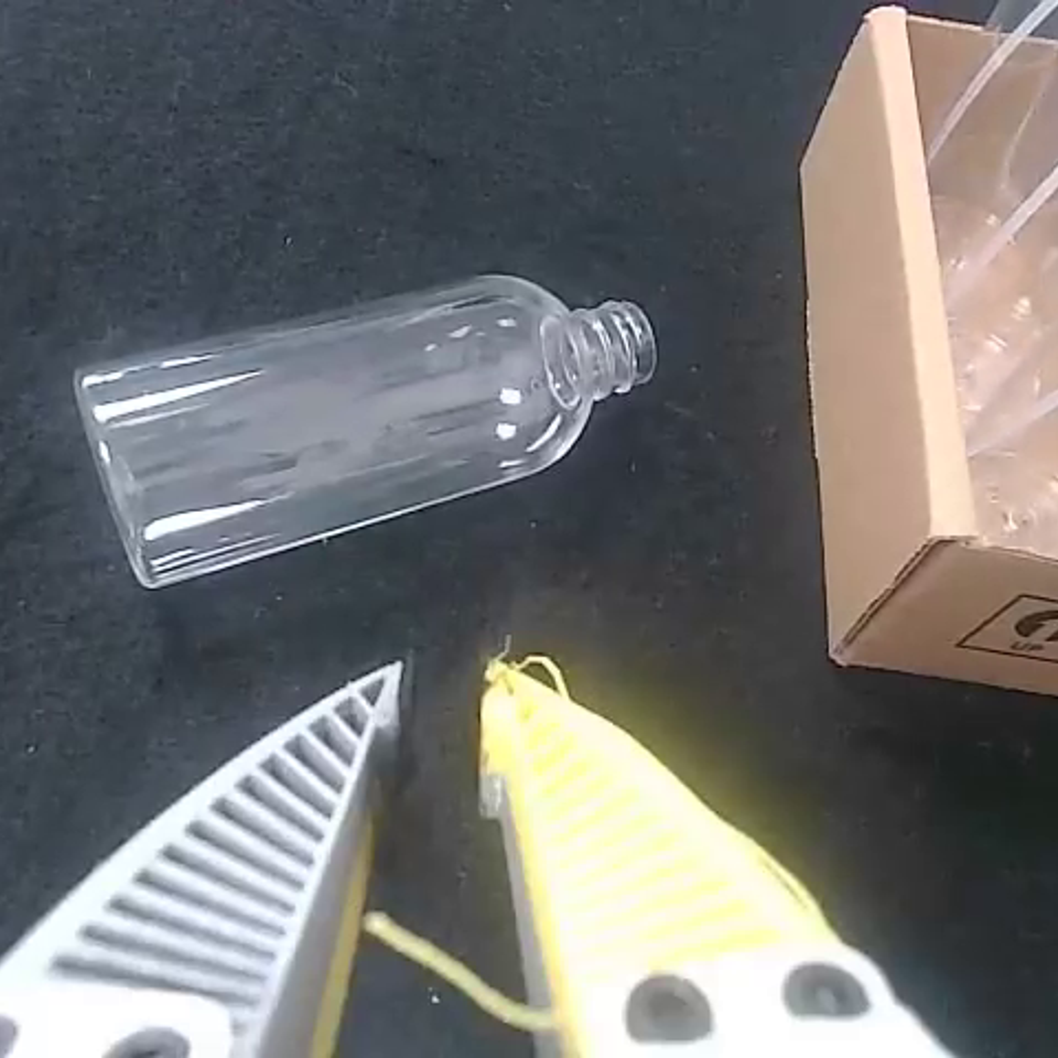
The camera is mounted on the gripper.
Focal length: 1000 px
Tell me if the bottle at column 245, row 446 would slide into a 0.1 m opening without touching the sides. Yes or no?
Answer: Yes
